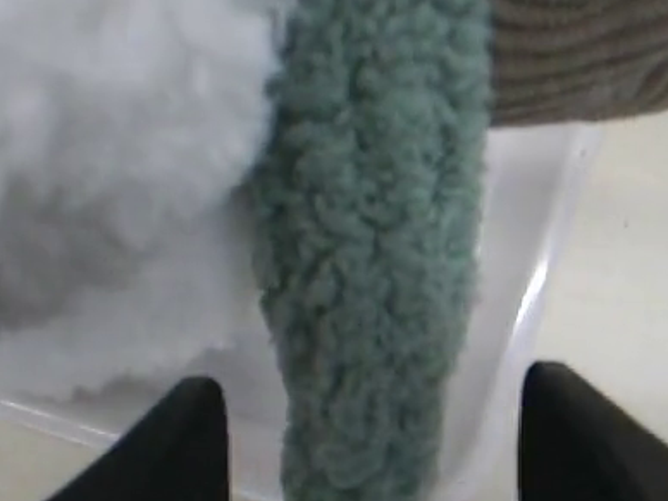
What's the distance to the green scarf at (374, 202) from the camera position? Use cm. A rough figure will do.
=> ~9 centimeters.
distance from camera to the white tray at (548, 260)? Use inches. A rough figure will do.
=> ~9 inches.
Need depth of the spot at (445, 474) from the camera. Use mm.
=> ~223 millimeters.
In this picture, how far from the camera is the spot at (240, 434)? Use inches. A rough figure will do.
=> ~9 inches.
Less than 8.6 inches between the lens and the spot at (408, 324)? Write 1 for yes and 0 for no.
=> 1
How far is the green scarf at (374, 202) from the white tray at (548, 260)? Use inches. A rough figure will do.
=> ~6 inches.
